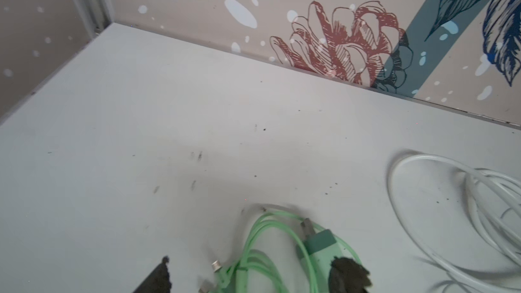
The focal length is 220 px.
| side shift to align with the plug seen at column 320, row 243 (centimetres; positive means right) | 6.7 |
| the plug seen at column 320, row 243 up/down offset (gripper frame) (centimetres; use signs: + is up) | -6.9 |
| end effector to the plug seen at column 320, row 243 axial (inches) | 2.9 |
